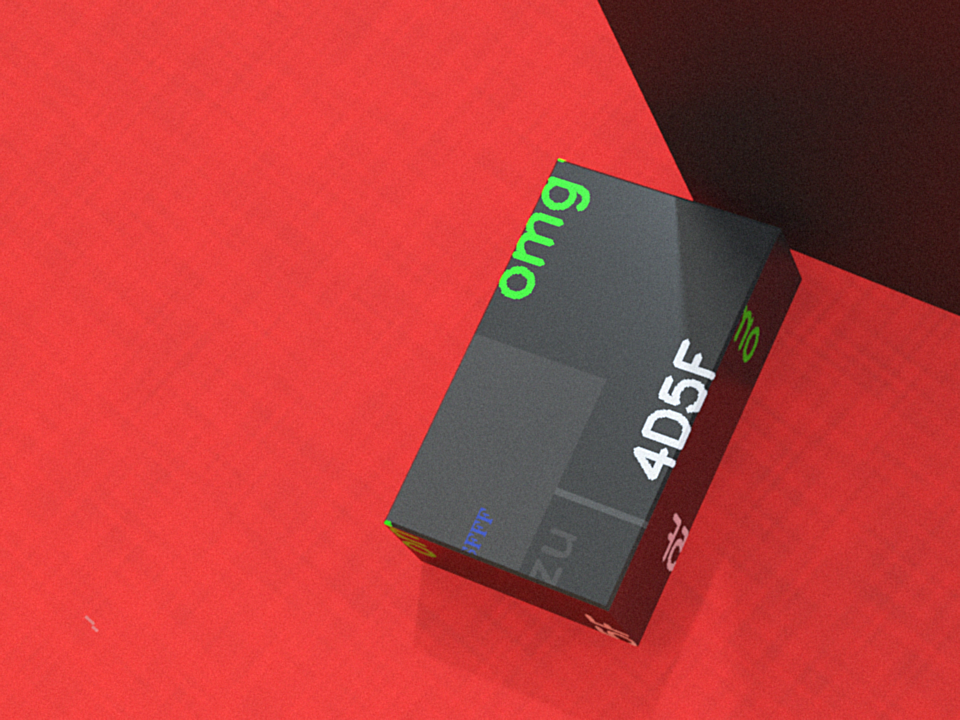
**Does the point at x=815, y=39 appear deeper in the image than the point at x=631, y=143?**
No.

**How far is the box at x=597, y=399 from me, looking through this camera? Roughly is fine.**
About 57 cm.

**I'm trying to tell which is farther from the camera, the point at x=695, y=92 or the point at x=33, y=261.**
The point at x=33, y=261.

